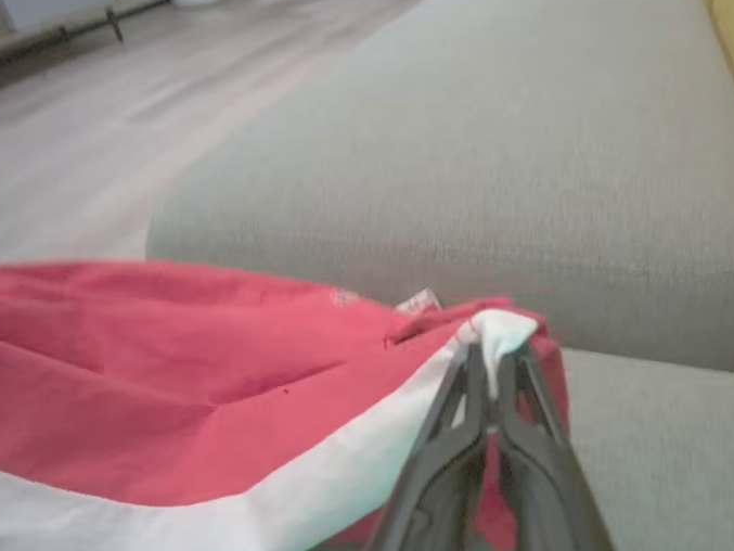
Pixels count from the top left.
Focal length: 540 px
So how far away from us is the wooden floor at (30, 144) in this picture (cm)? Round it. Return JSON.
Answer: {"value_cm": 174}
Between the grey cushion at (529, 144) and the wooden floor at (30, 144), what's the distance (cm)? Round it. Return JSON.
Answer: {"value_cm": 170}
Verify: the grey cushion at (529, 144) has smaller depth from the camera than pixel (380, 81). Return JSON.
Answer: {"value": true}
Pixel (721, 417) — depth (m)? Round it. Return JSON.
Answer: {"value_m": 0.20}
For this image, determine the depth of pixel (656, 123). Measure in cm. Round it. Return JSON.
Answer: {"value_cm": 46}
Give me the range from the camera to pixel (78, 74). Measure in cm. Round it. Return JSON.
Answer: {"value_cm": 233}
